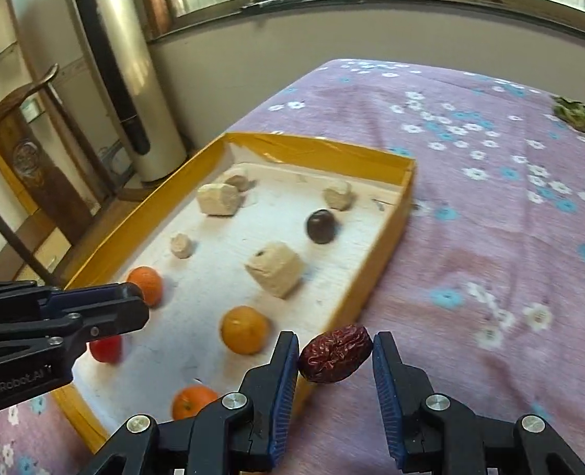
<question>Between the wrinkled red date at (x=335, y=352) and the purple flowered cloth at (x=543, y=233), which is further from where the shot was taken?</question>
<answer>The purple flowered cloth</answer>
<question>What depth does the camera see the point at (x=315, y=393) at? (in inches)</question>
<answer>7.1 in</answer>
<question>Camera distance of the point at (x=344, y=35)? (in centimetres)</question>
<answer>111.0 cm</answer>
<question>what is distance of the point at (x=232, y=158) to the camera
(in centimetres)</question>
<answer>38.3 cm</answer>
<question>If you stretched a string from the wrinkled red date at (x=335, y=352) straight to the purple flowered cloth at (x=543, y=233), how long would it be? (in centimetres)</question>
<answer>23.4 cm</answer>
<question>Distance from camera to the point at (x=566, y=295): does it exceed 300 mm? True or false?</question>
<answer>False</answer>
